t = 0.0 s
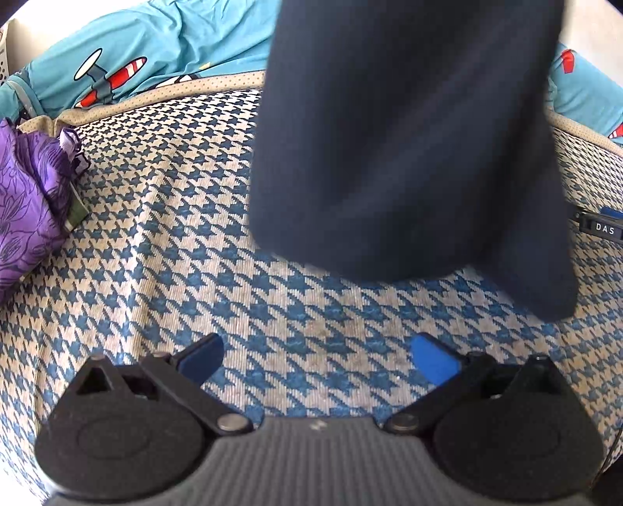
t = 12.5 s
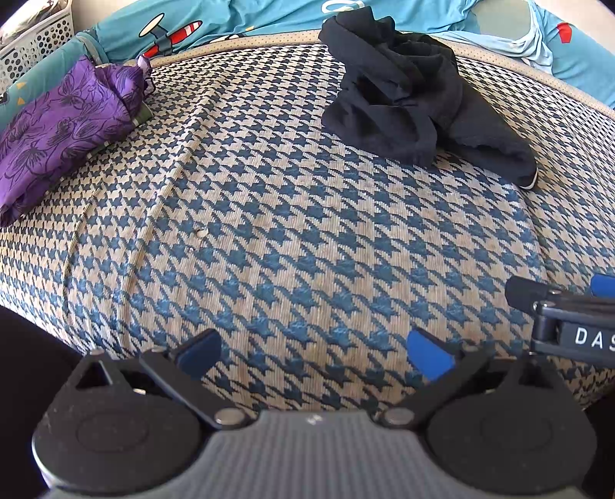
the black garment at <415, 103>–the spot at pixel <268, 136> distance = 14 cm.
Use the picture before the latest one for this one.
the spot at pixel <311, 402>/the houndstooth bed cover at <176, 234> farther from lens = The houndstooth bed cover at <176, 234>.
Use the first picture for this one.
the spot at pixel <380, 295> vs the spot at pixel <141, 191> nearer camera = The spot at pixel <380, 295>.
